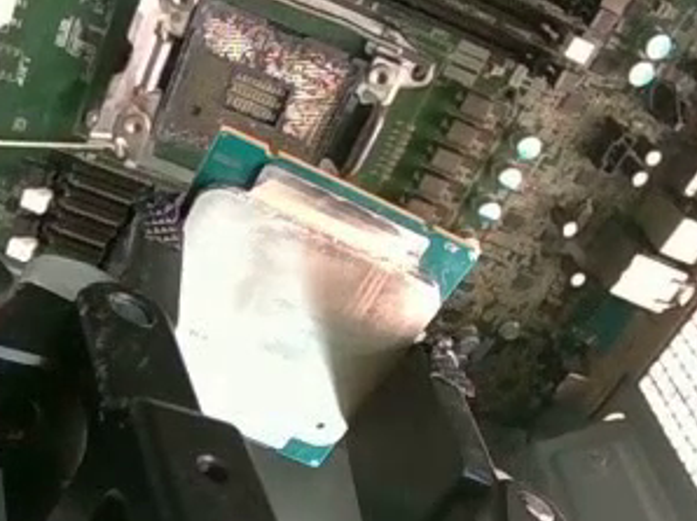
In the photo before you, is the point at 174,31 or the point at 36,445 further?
the point at 174,31

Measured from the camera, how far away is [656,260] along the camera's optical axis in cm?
33.4

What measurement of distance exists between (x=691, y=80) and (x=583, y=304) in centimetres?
8.9

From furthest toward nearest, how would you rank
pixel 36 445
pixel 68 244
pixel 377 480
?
pixel 68 244 > pixel 377 480 > pixel 36 445

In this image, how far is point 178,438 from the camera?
0.278 feet

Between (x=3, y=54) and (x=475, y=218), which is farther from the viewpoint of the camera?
(x=475, y=218)

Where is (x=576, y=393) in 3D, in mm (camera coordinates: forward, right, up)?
(363, 86, -51)

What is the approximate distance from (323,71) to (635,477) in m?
0.169

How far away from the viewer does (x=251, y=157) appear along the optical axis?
0.155 meters

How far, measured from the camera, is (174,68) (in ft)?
1.016

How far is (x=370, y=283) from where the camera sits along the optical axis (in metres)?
0.147

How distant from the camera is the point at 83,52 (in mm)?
307

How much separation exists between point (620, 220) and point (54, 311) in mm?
277

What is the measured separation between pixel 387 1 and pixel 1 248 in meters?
0.163

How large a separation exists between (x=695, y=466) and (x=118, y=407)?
260mm

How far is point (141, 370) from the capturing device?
0.098 meters

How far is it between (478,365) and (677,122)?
118 millimetres

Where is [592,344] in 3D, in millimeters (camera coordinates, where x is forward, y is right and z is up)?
(376, 94, -34)

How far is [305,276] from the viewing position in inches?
5.65

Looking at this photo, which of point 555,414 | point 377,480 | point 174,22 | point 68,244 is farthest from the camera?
point 555,414

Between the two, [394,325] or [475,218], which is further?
[475,218]

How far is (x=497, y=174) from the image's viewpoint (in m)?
0.338

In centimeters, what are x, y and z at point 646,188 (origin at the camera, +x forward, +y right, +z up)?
(35.0, 10.4, 2.5)
